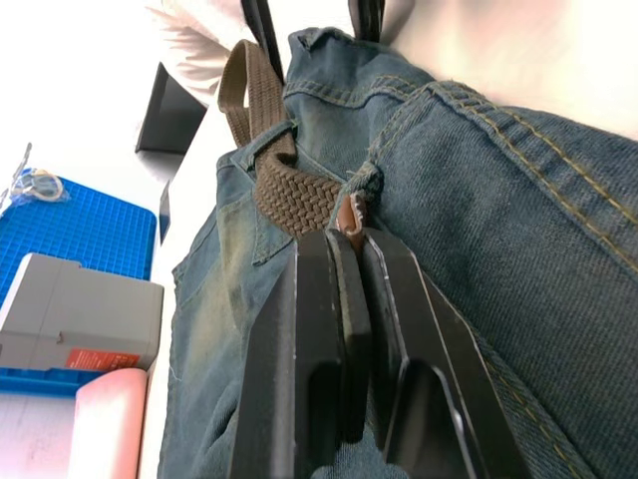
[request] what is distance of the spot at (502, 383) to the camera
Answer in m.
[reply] 0.081 m
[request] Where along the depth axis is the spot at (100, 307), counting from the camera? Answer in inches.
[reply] 18.7 in
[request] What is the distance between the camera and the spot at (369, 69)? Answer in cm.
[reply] 20.2 cm
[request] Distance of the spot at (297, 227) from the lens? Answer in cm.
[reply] 15.6 cm
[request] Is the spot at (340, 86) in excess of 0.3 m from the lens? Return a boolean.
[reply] False
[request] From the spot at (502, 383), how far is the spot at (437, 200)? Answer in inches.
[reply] 1.8 in
